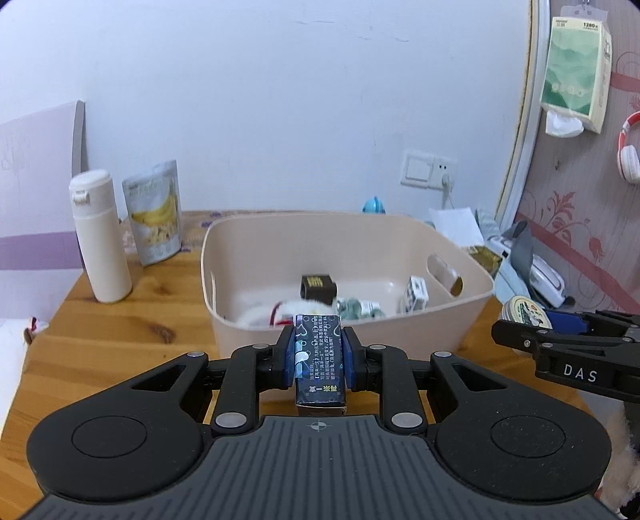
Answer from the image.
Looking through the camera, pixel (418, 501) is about 1.4 inches away.
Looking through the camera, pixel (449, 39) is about 21.4 inches away.
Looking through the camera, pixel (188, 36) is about 17.6 inches away.
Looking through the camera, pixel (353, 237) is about 16.3 inches away.
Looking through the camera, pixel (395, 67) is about 22.6 inches away.
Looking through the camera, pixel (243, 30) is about 18.5 inches away.
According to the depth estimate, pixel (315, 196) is 27.8 inches from the camera.
